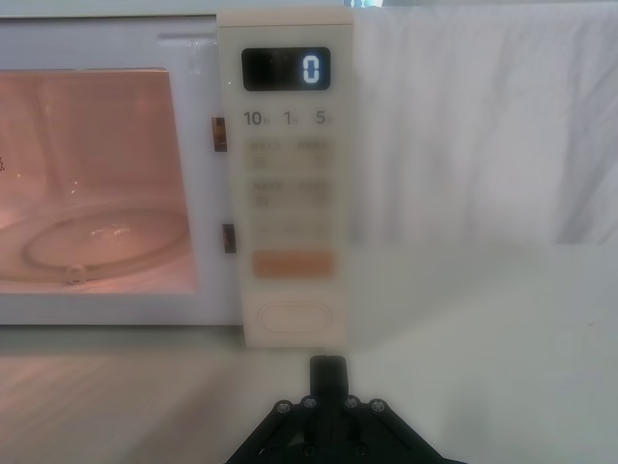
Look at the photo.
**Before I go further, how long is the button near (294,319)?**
I'd guess 5.7cm.

